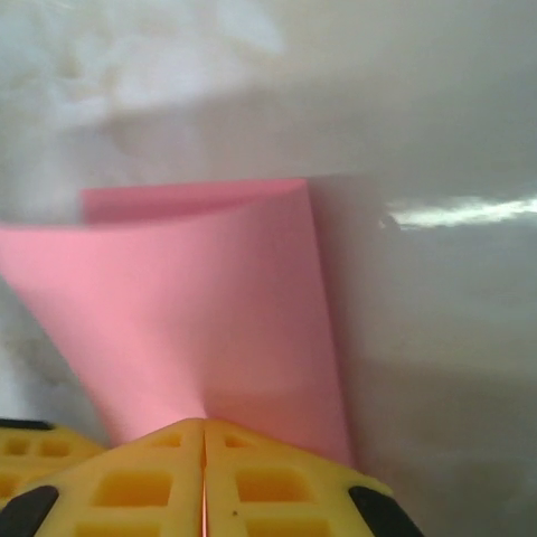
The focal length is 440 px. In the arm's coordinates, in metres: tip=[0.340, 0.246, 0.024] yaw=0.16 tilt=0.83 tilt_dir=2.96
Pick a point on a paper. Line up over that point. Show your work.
Paper: pixel (217, 327)
Spot straight below the gripper: (237, 422)
Error right in the image ≈ -0.004 m
Error up in the image ≈ 0.022 m
Image right, in the arm's axes = (cos(yaw), sin(yaw)) = (cos(0.16), sin(0.16)) = (0.987, 0.159)
Image up, in the arm's axes = (-sin(yaw), cos(yaw)) = (-0.159, 0.987)
Move = error right · image right + error up · image up = -0.004 · (0.987, 0.159) + 0.022 · (-0.159, 0.987) = (-0.007, 0.021) m
Goal = tip + move = (0.340, 0.246) + (-0.007, 0.021) = (0.333, 0.267) m
Length of the move = √((-0.007)² + 0.021²) = 0.022 m
Already lined up (within 0.02 m)? 0.022 ≥ 0.02, so no
